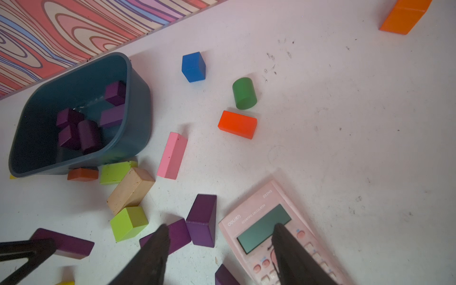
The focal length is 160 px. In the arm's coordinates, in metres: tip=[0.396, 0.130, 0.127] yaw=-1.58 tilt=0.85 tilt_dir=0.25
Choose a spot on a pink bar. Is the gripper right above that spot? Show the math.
Pink bar: pixel (174, 149)
Where the gripper would land: (245, 219)
Gap right in the picture ~ -0.095 m
Gap up in the picture ~ 0.085 m
Picture right, in the arm's axes = (cos(yaw), sin(yaw)) = (cos(-1.58), sin(-1.58)) = (-0.009, -1.000)
Picture up, in the arm's axes = (-sin(yaw), cos(yaw)) = (1.000, -0.009)
Move = gap right * picture right + gap up * picture up = -0.095 * (-0.009, -1.000) + 0.085 * (1.000, -0.009) = (0.086, 0.094) m
New position = tip + move = (0.396, 0.130) + (0.086, 0.094) = (0.482, 0.224) m
Length of the move = sqrt(0.086**2 + 0.094**2) = 0.127 m
Lined up (within 0.02 m)? 0.127 >= 0.02, so no
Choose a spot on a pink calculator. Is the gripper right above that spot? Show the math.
Pink calculator: pixel (247, 225)
Where the gripper would land: (245, 219)
Gap right in the picture ~ 0.003 m
Gap up in the picture ~ -0.004 m
Picture right, in the arm's axes = (cos(yaw), sin(yaw)) = (cos(-1.58), sin(-1.58)) = (-0.009, -1.000)
Picture up, in the arm's axes = (-sin(yaw), cos(yaw)) = (1.000, -0.009)
Move = gap right * picture right + gap up * picture up = 0.003 * (-0.009, -1.000) + (-0.004) * (1.000, -0.009) = (-0.004, -0.003) m
New position = tip + move = (0.396, 0.130) + (-0.004, -0.003) = (0.392, 0.127) m
Length of the move = sqrt((-0.004)**2 + (-0.003)**2) = 0.005 m
Lined up (within 0.02 m)? 0.005 < 0.02, so yes
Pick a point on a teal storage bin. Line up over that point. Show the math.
Teal storage bin: pixel (75, 91)
Where the gripper would land: (245, 219)
Gap right in the picture ~ -0.326 m
Gap up in the picture ~ 0.213 m
Picture right, in the arm's axes = (cos(yaw), sin(yaw)) = (cos(-1.58), sin(-1.58)) = (-0.009, -1.000)
Picture up, in the arm's axes = (-sin(yaw), cos(yaw)) = (1.000, -0.009)
Move = gap right * picture right + gap up * picture up = -0.326 * (-0.009, -1.000) + 0.213 * (1.000, -0.009) = (0.216, 0.324) m
New position = tip + move = (0.396, 0.130) + (0.216, 0.324) = (0.612, 0.454) m
Length of the move = sqrt(0.216**2 + 0.324**2) = 0.389 m
Lined up to begin with (within 0.02 m)? 0.389 >= 0.02, so no
